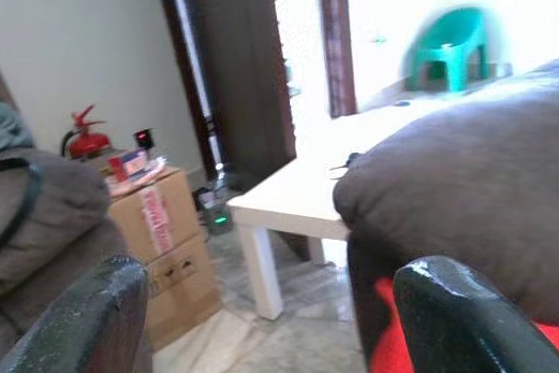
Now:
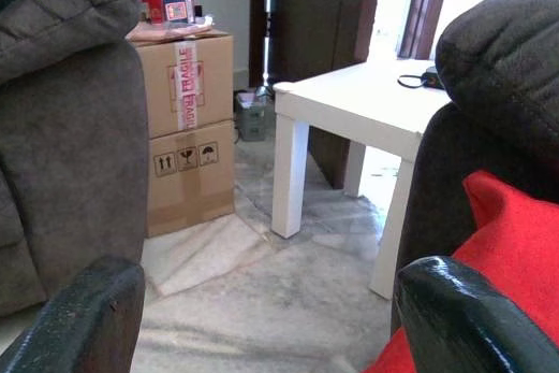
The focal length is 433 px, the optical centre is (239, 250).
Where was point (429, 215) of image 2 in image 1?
[366, 306]
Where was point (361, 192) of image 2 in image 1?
[327, 259]
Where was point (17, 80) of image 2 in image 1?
[28, 276]
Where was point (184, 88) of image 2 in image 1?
[154, 222]
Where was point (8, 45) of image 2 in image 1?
[20, 257]
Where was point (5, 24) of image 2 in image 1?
[16, 243]
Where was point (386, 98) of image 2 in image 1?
[320, 193]
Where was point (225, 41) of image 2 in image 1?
[179, 176]
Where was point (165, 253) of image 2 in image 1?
[172, 362]
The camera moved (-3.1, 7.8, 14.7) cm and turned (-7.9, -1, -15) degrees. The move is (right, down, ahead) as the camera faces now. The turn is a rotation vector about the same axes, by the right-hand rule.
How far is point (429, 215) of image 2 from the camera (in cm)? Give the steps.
In image 1: (366, 306)
Lens distortion: small
Corrected for the turn = (366, 306) rotated by (7.9, 1, 15) degrees = (361, 278)
Disparity in x = 361 - 429 = -68 px
Pixels from centre = 361 - 239 = 122 px
Depth = (focal length * move right - pixels from centre * move ahead) / disparity = (433 * (-3.1) - 122 * 14.7) / (-68) = (-1342.3 - 1793.4) / (-68) = -3135.7 / (-68) = 46.1 cm
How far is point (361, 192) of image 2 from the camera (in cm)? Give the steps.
In image 1: (327, 259)
Lens distortion: small
Corrected for the turn = (327, 259) rotated by (7.9, 1, 15) degrees = (338, 223)
Disparity in y = 223 - 192 = 31 px
Pixels from centre = 223 - 250 = -27 px
Depth = (focal length * move down - pixels from centre * move ahead) / disparity = (433 * 7.8 - (-27) * 14.7) / 31 = (3377.4 - (-396.9)) / 31 = 3774.3 / 31 = 121.8 cm
